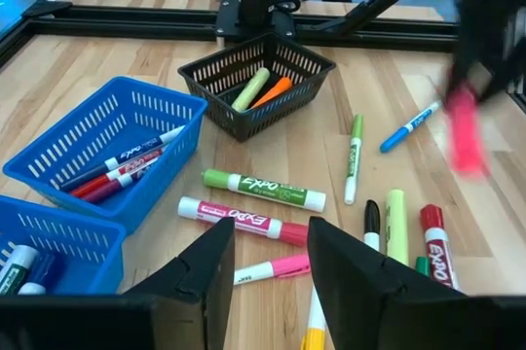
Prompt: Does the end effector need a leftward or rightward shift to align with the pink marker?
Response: Right

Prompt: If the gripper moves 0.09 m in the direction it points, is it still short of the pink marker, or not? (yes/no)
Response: Yes

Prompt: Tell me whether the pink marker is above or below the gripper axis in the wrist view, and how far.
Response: 0.010 m up

